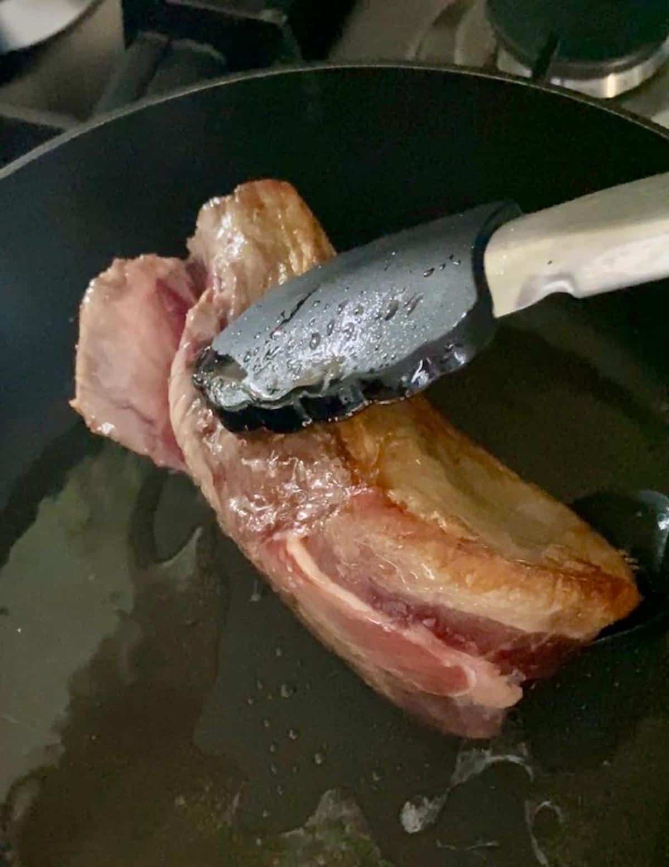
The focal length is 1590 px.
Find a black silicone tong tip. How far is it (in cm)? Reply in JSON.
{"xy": [357, 329], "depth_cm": 36.5}
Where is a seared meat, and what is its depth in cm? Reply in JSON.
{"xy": [360, 498], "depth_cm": 39.1}
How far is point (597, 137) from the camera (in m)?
0.47
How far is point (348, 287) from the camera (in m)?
0.38
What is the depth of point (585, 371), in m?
0.51
